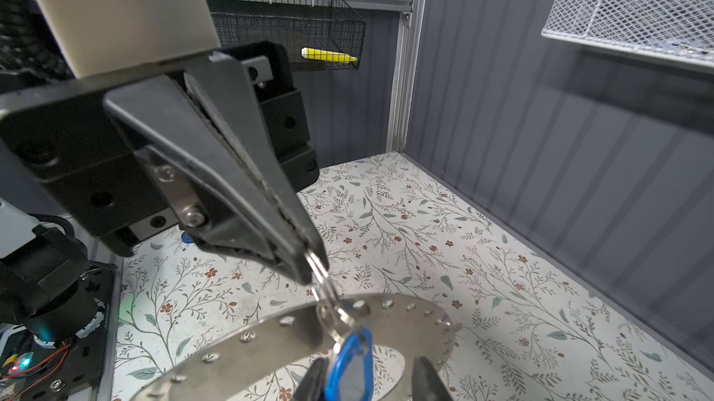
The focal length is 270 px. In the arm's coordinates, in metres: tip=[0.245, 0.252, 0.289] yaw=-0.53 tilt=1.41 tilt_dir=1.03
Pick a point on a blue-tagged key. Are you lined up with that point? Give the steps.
Blue-tagged key: pixel (350, 382)
Spot straight below the gripper: (369, 372)
Gap right in the picture ≈ -0.007 m
Gap up in the picture ≈ -0.009 m
Picture right, in the arm's axes = (cos(yaw), sin(yaw)) = (cos(-0.53), sin(-0.53)) = (0.863, -0.506)
Picture up, in the arm's axes = (-sin(yaw), cos(yaw)) = (0.506, 0.863)
Move = gap right · picture right + gap up · picture up = -0.007 · (0.863, -0.506) + (-0.009) · (0.506, 0.863) = (-0.011, -0.004) m
Goal = tip + move = (0.245, 0.252) + (-0.011, -0.004) = (0.234, 0.248) m
Length of the move = √((-0.011)² + (-0.004)²) = 0.012 m
Lined up (within 0.02 m)? 0.012 < 0.02, so yes
